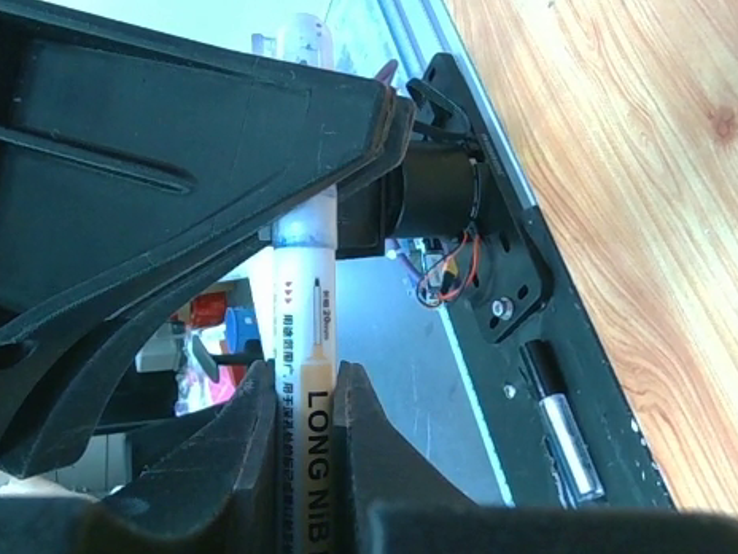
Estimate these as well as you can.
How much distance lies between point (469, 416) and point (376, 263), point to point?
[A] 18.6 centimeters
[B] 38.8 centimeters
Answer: [A] 18.6 centimeters
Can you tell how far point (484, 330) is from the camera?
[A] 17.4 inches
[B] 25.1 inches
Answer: [A] 17.4 inches
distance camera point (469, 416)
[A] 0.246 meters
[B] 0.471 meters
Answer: [B] 0.471 meters
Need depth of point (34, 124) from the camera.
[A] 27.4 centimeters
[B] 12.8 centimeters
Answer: [B] 12.8 centimeters
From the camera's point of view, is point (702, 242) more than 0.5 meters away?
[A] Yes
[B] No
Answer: [B] No
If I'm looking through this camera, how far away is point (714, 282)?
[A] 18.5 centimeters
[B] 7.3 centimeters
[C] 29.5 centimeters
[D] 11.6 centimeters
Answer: [C] 29.5 centimeters
